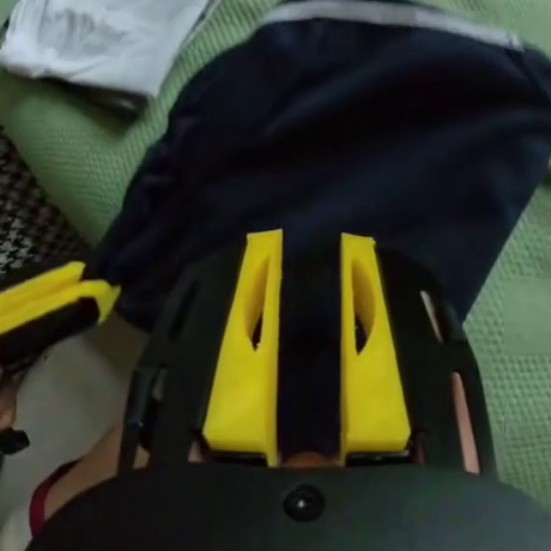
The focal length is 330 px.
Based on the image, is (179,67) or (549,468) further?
(179,67)

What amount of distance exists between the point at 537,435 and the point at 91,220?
0.40m

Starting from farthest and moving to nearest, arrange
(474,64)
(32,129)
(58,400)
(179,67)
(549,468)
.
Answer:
(58,400)
(32,129)
(179,67)
(549,468)
(474,64)

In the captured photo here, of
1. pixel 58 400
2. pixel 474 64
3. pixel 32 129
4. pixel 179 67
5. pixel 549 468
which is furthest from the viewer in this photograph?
pixel 58 400

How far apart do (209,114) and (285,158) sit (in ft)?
0.19

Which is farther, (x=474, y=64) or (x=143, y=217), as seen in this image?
(x=143, y=217)

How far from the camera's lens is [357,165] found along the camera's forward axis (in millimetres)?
196

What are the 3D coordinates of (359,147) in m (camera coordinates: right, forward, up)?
(0.052, 0.195, 0.080)

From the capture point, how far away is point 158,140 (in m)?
0.22

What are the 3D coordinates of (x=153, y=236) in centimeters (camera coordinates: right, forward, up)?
(-8.4, 22.3, 2.6)

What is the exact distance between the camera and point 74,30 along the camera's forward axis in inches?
10.02

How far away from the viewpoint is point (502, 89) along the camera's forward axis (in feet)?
0.50

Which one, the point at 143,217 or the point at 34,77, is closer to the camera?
the point at 143,217

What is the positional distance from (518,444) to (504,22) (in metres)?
0.34

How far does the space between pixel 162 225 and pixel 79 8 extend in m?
0.28

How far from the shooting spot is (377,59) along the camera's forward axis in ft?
0.55

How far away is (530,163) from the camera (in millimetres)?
166

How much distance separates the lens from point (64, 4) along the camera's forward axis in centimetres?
25.2

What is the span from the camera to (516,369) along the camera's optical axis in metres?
0.19

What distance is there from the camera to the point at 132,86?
235 millimetres

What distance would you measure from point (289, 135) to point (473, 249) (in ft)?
0.45

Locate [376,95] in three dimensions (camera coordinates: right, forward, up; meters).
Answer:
(0.059, 0.176, 0.108)

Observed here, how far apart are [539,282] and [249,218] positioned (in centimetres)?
20.6
